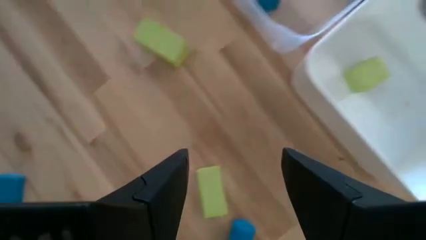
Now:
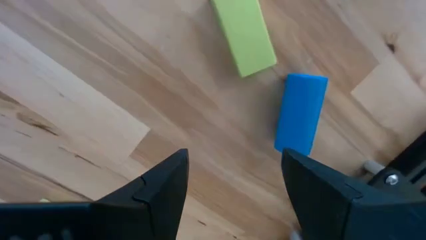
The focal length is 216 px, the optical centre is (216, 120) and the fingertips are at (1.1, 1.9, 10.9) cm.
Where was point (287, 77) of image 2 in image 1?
[234, 221]
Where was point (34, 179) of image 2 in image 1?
out of view
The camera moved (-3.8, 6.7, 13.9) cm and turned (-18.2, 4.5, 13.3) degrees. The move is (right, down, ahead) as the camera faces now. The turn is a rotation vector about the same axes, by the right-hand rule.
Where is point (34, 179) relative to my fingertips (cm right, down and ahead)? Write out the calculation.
Same point in image 1: out of view, so can't triangulate
Estimated depth ≈ 18.3 cm
Right of the camera ≈ -15.7 cm
Down from the camera ≈ 5.1 cm
Offset = (right, down, depth) − fingertips = (-15.7, 5.1, 18.3) − (1.1, 1.9, 10.9) = (-16.8, 3.2, 7.4) cm
Between the fingers? no
